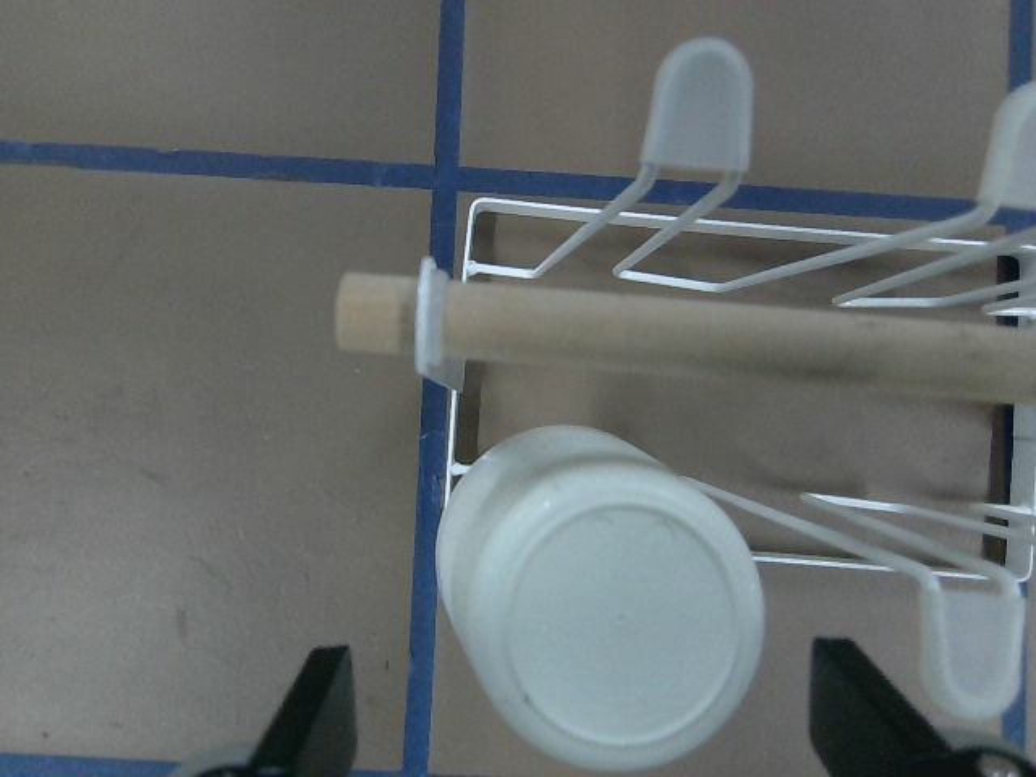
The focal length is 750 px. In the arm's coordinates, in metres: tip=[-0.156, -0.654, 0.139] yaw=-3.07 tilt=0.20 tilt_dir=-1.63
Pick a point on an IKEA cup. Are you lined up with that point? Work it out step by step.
IKEA cup: pixel (609, 640)
Spot straight below the gripper: (578, 665)
Error right in the image: about 0.004 m
Error up in the image: about 0.010 m
Image right, in the arm's axes = (cos(yaw), sin(yaw)) = (cos(-3.07), sin(-3.07)) = (-0.997, -0.072)
Image up, in the arm's axes = (-sin(yaw), cos(yaw)) = (0.072, -0.997)
Move = error right * image right + error up * image up = 0.004 * (-0.997, -0.072) + 0.010 * (0.072, -0.997) = (-0.003, -0.010) m
Target = tip + move = (-0.156, -0.654) + (-0.003, -0.010) = (-0.159, -0.664) m
Length of the move = sqrt((-0.003)^2 + (-0.010)^2) = 0.010 m
Lined up (within 0.02 m)? 0.010 < 0.02, so yes
